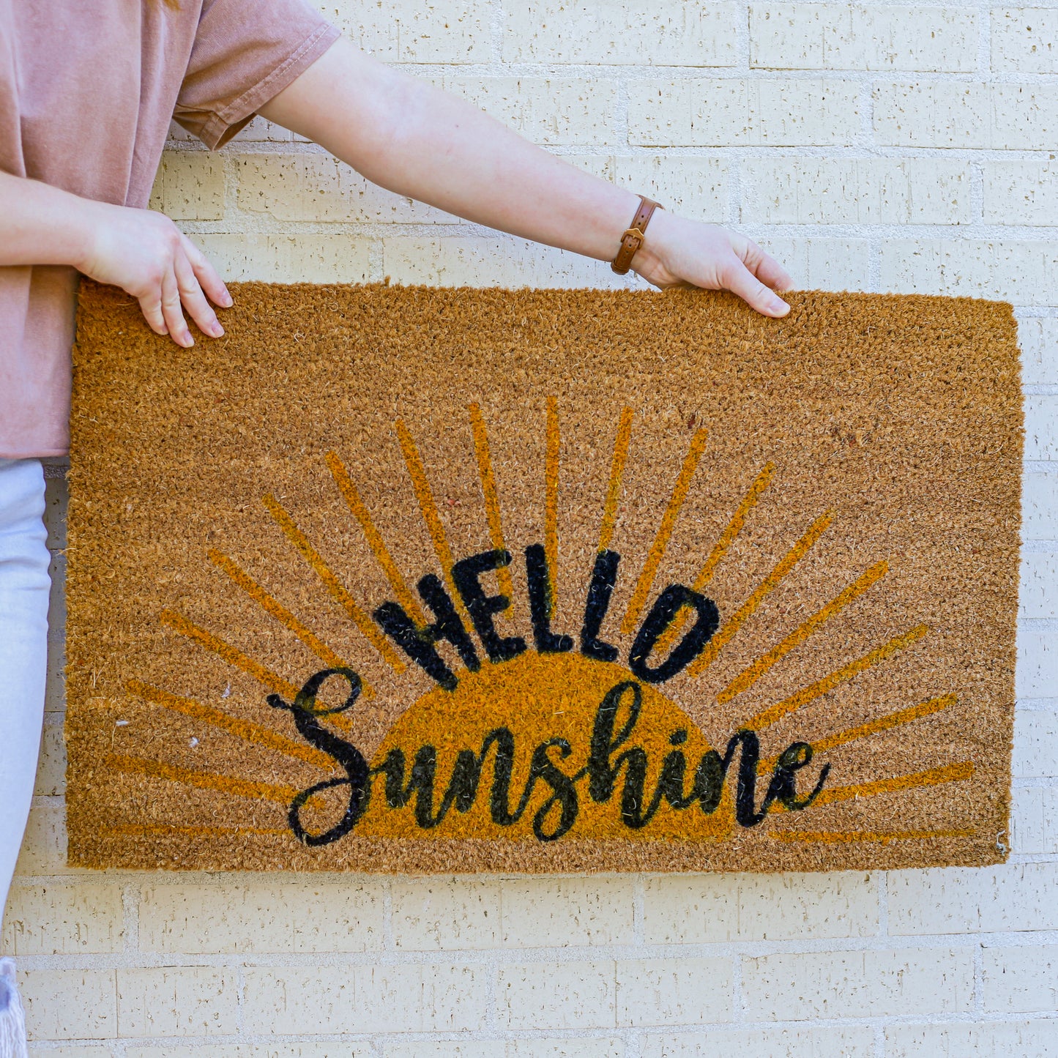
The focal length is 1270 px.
If I'm looking through this camera, how far away is the coir doormat located at (547, 580)? Use centimeters.
Answer: 100.2 cm
In this picture, how far from the camera is the brick located at (261, 917)? Use centimeters.
Answer: 106.2 cm
Straight-line distance, the coir doormat located at (547, 580) to the wristwatch located at (634, 235)? Use centimeters.
Answer: 27.9 cm
Check whether the distance from the camera to the wristwatch exceeds 60 cm.
Answer: yes
Looking at this photo, what's the depth of the spot at (896, 69)? Use centimeters.
Answer: 108.9 cm
What's the camera's distance to the spot at (487, 899)? Use centimeters.
Answer: 107.4 cm
Taking depth into account, what's the distance between the spot at (840, 241) and the brick located at (261, 917)? Use centimeters.
Answer: 75.6 cm
What's the depth of the spot at (399, 755) in this frame? Use centimeters.
Answer: 99.2 cm
